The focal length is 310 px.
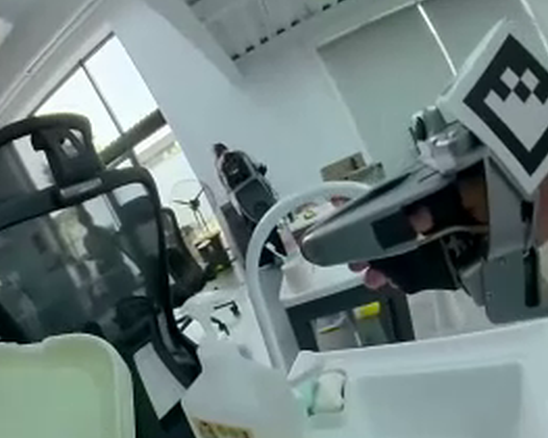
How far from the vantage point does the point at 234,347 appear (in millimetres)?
277

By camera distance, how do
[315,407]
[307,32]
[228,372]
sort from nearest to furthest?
[228,372]
[315,407]
[307,32]

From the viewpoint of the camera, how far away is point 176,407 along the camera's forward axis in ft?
1.955

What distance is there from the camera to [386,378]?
1.774ft

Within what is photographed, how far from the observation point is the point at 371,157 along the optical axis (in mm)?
4959

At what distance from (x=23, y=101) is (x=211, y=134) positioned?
3.790 m

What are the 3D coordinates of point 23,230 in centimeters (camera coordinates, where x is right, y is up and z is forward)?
(-41.2, 0.2, 42.7)

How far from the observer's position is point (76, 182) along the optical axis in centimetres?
50.5

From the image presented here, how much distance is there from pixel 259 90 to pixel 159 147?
5.939ft

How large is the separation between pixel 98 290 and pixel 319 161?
467.1 centimetres

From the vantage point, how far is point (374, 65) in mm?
4742

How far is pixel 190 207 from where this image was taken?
5.108 meters

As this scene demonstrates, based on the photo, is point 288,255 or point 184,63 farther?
point 184,63

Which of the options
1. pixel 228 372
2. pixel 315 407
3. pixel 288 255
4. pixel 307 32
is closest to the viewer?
pixel 228 372

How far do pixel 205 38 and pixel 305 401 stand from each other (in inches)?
137.22

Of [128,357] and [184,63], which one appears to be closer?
[128,357]

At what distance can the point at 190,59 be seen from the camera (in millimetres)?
4866

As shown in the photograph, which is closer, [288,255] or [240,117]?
[288,255]

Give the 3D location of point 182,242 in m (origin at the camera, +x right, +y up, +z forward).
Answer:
(-0.641, -0.159, 2.242)

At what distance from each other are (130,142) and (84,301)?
5258mm

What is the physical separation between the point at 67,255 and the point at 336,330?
4.609 feet

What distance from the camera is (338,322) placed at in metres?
1.670

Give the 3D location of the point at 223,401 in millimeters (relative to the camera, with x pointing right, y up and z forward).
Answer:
(-33, -157, 248)
